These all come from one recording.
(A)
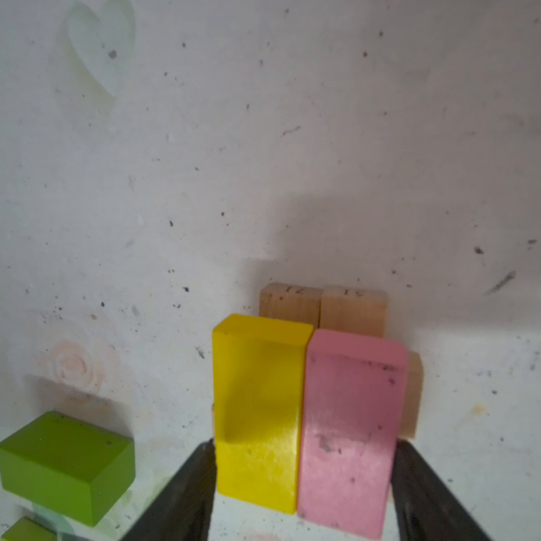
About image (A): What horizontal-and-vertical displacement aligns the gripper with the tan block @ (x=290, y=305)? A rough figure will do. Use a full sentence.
To aim the arm at the tan block @ (x=290, y=305), jog it 0.00 metres left and 0.03 metres up.
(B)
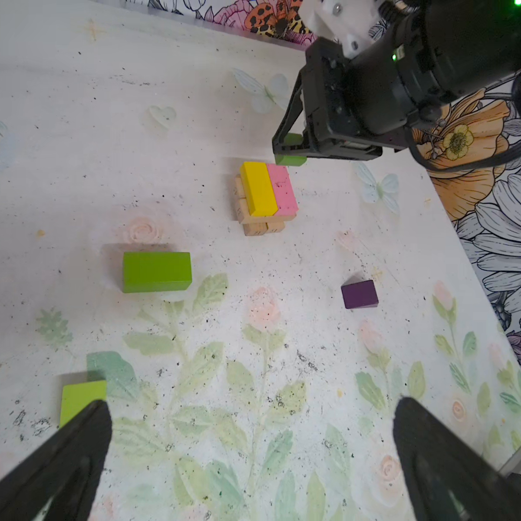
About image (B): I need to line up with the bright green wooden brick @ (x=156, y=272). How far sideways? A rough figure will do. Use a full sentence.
The left/right gap between the gripper fingers and the bright green wooden brick @ (x=156, y=272) measures 0.09 metres left.
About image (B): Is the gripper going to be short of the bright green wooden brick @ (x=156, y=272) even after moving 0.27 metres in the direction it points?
No.
